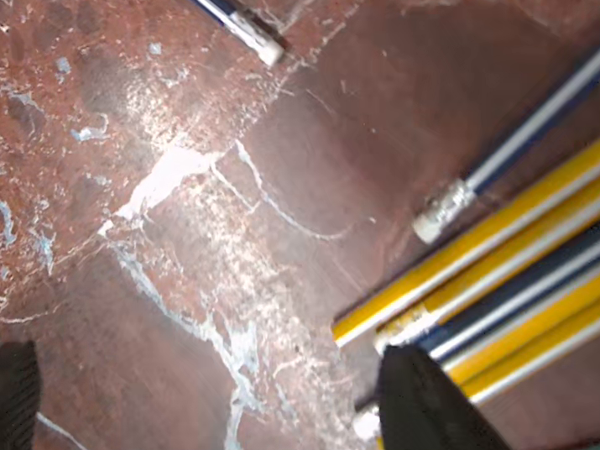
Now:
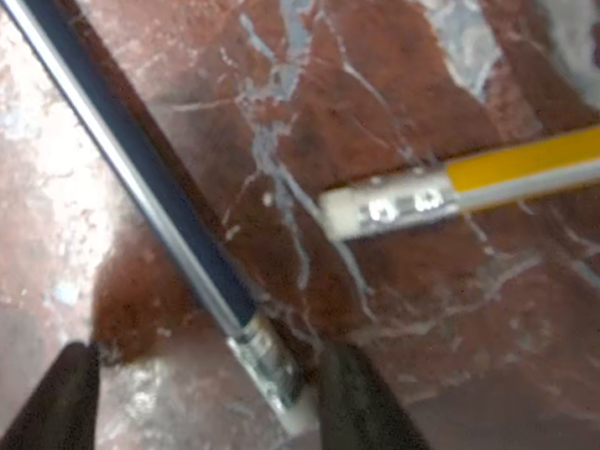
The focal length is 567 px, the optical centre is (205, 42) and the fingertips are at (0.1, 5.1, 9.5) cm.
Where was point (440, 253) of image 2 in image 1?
out of view
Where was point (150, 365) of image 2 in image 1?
[204, 71]
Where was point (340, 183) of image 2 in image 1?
out of view
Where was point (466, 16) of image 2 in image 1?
out of view
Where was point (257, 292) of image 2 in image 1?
[239, 5]
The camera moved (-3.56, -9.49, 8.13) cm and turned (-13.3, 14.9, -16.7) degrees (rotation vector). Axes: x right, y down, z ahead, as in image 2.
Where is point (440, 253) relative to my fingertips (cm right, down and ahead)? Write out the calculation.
In image 1: out of view, so can't triangulate
Depth by eye ≈ 9.1 cm
Right of the camera ≈ 3.8 cm
Down from the camera ≈ 3.2 cm
Offset = (right, down, depth) − fingertips = (3.8, 3.2, 9.1) − (0.1, 5.1, 9.5) = (3.7, -1.9, -0.4) cm
Is that point where the fingertips would close? no
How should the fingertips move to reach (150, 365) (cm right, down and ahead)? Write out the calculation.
In image 1: (204, 71)
Lens distortion: small
Corrected for the turn = (204, 71) rotated by (13.3, -14.9, 16.7) degrees = (64, -86)
Shift in y = -86 − 365 = -451 px
Pixels from centre = -86 − 42 = -128 px
Depth = (focal length × move down − pixels from centre × move ahead) ÷ shift = (567 × (-9.49) − (-128) × 8.13) ÷ (-451) = (-5380.83 − (-1040.64)) ÷ (-451) = -4340.19 ÷ (-451) = 9.6 cm
Right of the camera ≈ -0.9 cm
Down from the camera ≈ 5.1 cm
Offset = (right, down, depth) − fingertips = (-0.9, 5.1, 9.6) − (0.1, 5.1, 9.5) = (-1.0, 0.0, 0.1) cm
Is that point where the fingertips would close? yes
